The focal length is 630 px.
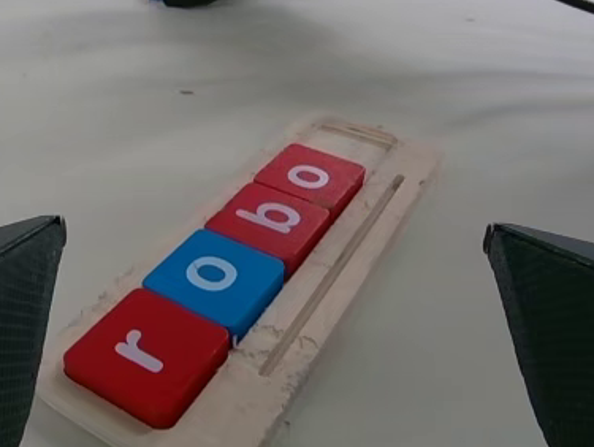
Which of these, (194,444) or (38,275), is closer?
(38,275)

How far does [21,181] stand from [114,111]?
66mm

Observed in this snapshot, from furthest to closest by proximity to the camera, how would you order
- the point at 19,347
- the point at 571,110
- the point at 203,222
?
the point at 571,110 → the point at 203,222 → the point at 19,347

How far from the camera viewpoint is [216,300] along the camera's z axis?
0.175 metres

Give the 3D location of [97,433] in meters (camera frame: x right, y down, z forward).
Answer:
(-0.048, 0.050, 0.147)

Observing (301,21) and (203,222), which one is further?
(301,21)

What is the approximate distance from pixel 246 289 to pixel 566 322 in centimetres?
10.8

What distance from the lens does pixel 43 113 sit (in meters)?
0.279

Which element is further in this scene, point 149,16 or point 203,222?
point 149,16

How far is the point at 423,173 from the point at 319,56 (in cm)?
12.9

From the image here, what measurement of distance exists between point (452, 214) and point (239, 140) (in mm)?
95

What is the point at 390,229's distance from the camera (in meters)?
0.220

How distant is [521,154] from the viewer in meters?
0.286

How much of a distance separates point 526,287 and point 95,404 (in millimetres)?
106

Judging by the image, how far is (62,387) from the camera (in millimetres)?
153

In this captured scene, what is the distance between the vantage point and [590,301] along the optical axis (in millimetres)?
79

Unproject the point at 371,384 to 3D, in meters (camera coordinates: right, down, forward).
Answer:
(0.020, 0.045, 0.177)

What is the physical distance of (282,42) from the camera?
0.364 metres

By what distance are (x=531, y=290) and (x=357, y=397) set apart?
0.091m

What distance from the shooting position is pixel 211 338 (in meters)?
0.164

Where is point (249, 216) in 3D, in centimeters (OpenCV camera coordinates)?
(-1.6, -0.2, 20.9)

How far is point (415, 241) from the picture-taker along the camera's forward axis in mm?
232

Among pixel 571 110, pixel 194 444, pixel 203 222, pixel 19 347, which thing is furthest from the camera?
pixel 571 110
